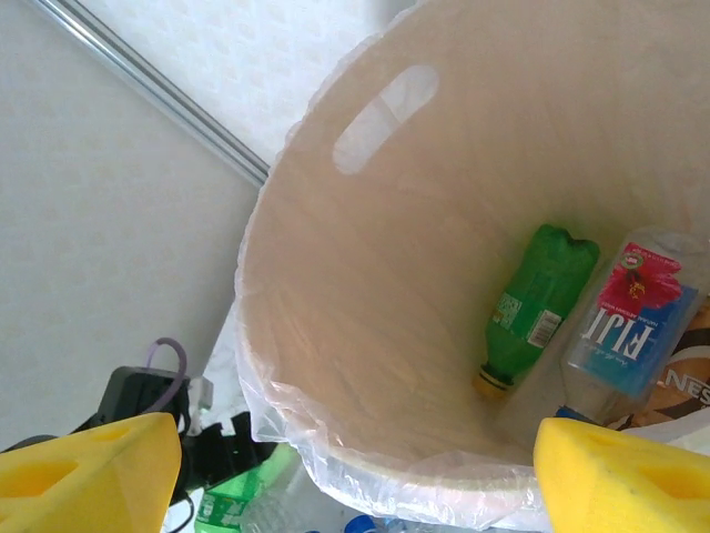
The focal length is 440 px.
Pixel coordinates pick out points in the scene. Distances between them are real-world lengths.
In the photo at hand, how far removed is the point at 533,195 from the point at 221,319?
2.140 ft

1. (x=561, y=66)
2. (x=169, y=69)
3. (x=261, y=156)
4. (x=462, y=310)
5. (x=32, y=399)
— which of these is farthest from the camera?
(x=261, y=156)

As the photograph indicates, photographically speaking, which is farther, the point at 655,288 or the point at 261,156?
the point at 261,156

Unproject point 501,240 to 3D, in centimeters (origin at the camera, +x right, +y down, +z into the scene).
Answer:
(13.0, -2.6, 38.6)

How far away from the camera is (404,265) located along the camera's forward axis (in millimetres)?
342

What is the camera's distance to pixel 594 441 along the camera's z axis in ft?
0.254

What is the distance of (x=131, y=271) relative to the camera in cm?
72.3

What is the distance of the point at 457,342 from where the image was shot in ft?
1.262

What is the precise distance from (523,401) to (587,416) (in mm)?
65

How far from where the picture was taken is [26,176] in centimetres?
61.4

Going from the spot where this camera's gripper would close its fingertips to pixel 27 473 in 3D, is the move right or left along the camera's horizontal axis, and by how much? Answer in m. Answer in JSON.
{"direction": "left", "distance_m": 0.054}

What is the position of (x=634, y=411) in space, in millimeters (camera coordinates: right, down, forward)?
(192, 97, 297)

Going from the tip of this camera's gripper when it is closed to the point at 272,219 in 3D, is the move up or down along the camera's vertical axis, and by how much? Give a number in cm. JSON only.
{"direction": "up", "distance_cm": 6.6}

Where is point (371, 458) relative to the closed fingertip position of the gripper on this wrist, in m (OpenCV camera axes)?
(0.005, 0.024, 0.047)

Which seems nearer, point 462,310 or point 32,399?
point 462,310

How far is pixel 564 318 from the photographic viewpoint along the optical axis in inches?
14.18

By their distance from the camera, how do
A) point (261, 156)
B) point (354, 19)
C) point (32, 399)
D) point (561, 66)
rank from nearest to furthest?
1. point (561, 66)
2. point (354, 19)
3. point (32, 399)
4. point (261, 156)

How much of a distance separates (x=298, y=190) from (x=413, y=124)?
0.094 metres

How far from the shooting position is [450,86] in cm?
28.6

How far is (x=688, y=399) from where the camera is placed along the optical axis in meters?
0.284

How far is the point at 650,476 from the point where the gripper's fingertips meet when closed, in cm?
5.3

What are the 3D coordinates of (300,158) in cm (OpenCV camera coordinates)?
(-3.5, -7.1, 27.6)

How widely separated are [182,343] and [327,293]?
1.946 feet

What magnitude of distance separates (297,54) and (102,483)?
632mm

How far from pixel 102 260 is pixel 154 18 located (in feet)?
1.215

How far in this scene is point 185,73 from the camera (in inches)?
28.17
